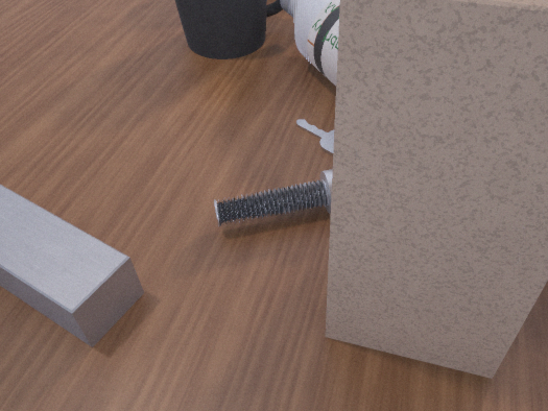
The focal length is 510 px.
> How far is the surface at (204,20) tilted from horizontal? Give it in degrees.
86
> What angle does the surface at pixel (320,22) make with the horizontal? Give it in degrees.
52
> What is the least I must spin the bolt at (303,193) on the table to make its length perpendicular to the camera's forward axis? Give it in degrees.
12
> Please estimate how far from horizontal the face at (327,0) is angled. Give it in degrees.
26
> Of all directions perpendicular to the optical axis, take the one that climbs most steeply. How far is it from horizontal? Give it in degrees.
42
